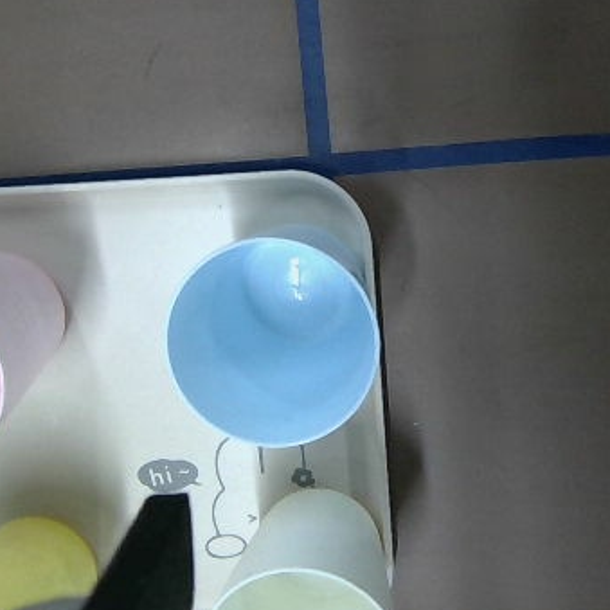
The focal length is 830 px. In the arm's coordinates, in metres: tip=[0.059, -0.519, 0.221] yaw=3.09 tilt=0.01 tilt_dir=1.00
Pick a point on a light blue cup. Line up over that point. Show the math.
Light blue cup: pixel (274, 340)
Where the gripper would land: (423, 275)
Offset right in the picture ≈ -0.068 m
Offset up in the picture ≈ -0.027 m
Picture right, in the arm's axes = (cos(yaw), sin(yaw)) = (cos(3.09), sin(3.09)) = (-0.999, 0.052)
Picture up, in the arm's axes = (-sin(yaw), cos(yaw)) = (-0.052, -0.999)
Move = offset right × picture right + offset up × picture up = -0.068 × (-0.999, 0.052) + (-0.027) × (-0.052, -0.999) = (0.069, 0.023) m
Goal = tip + move = (0.059, -0.519) + (0.069, 0.023) = (0.128, -0.496) m
Distance to move = √(0.069² + 0.023²) = 0.073 m
Lined up already (within 0.02 m)? 0.073 ≥ 0.02, so no
